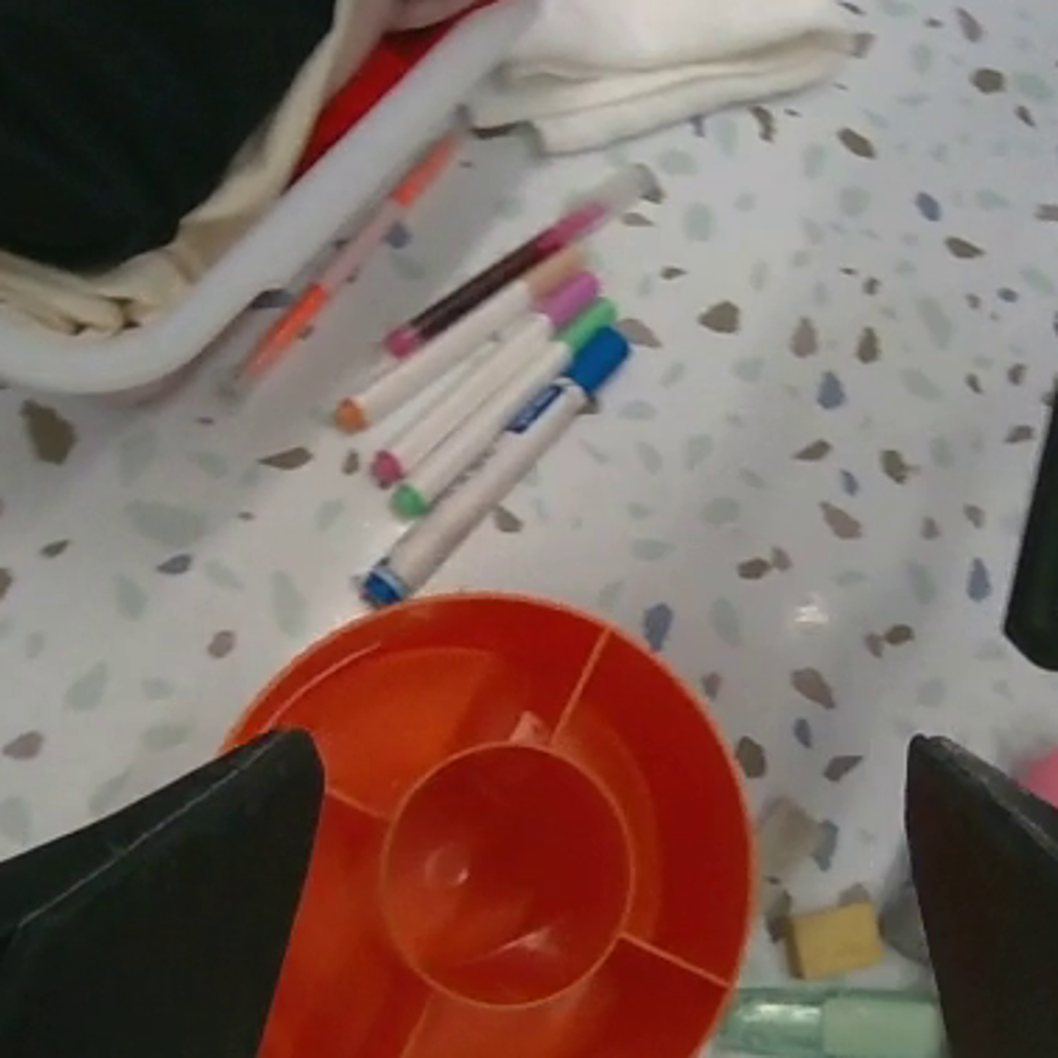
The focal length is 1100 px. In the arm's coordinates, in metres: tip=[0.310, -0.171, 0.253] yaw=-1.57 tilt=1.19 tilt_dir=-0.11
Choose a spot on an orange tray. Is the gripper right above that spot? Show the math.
Orange tray: at (522, 927)
Going straight down, the gripper lands at: (454, 857)
Error right in the image ≈ 0.020 m
Error up in the image ≈ -0.020 m
Image right, in the arm's axes = (cos(yaw), sin(yaw)) = (cos(-1.57), sin(-1.57)) = (0.001, -1.000)
Image up, in the arm's axes = (-sin(yaw), cos(yaw)) = (1.000, 0.001)
Move = error right · image right + error up · image up = 0.020 · (0.001, -1.000) + (-0.020) · (1.000, 0.001) = (-0.020, -0.020) m
New position = tip + move = (0.310, -0.171) + (-0.020, -0.020) = (0.290, -0.191) m
Distance to move = √((-0.020)² + (-0.020)²) = 0.028 m
Lined up (within 0.02 m)? 0.028 ≥ 0.02, so no
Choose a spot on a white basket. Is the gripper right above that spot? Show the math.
White basket: at (23, 354)
Going straight down, the gripper lands at: (454, 857)
Error right in the image ≈ -0.123 m
Error up in the image ≈ 0.117 m
Image right, in the arm's axes = (cos(yaw), sin(yaw)) = (cos(-1.57), sin(-1.57)) = (0.001, -1.000)
Image up, in the arm's axes = (-sin(yaw), cos(yaw)) = (1.000, 0.001)
Move = error right · image right + error up · image up = -0.123 · (0.001, -1.000) + 0.117 · (1.000, 0.001) = (0.117, 0.123) m
New position = tip + move = (0.310, -0.171) + (0.117, 0.123) = (0.427, -0.048) m
Distance to move = √(0.117² + 0.123²) = 0.170 m
Lined up (within 0.02 m)? 0.170 ≥ 0.02, so no
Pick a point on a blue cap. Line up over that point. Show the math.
Blue cap: at (597, 362)
Going straight down, the gripper lands at: (454, 857)
Error right in the image ≈ 0.047 m
Error up in the image ≈ 0.192 m
Image right, in the arm's axes = (cos(yaw), sin(yaw)) = (cos(-1.57), sin(-1.57)) = (0.001, -1.000)
Image up, in the arm's axes = (-sin(yaw), cos(yaw)) = (1.000, 0.001)
Move = error right · image right + error up · image up = 0.047 · (0.001, -1.000) + 0.192 · (1.000, 0.001) = (0.192, -0.047) m
New position = tip + move = (0.310, -0.171) + (0.192, -0.047) = (0.502, -0.218) m
Distance to move = √(0.192² + (-0.047)²) = 0.198 m
Lined up already (within 0.02 m)? 0.198 ≥ 0.02, so no
